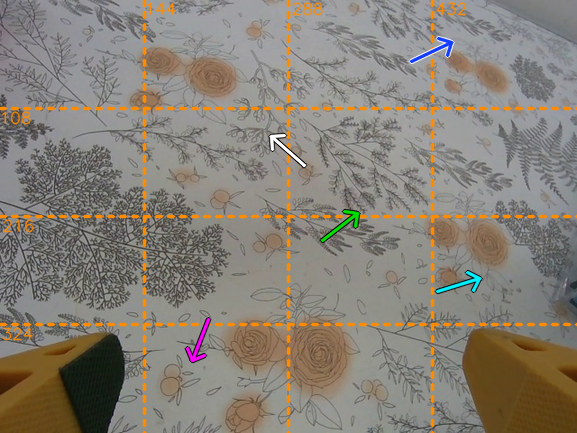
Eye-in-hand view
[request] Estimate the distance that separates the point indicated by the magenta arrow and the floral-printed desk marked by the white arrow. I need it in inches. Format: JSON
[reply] {"value_in": 6.6}
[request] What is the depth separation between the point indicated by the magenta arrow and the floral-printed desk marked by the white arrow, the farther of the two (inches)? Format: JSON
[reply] {"value_in": 2.7}
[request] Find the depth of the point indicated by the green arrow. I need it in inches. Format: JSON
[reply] {"value_in": 10.7}
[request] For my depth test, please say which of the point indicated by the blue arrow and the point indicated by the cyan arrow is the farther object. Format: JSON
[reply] {"value": "point indicated by the blue arrow"}
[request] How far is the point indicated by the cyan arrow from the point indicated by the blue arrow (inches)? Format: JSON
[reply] {"value_in": 10.1}
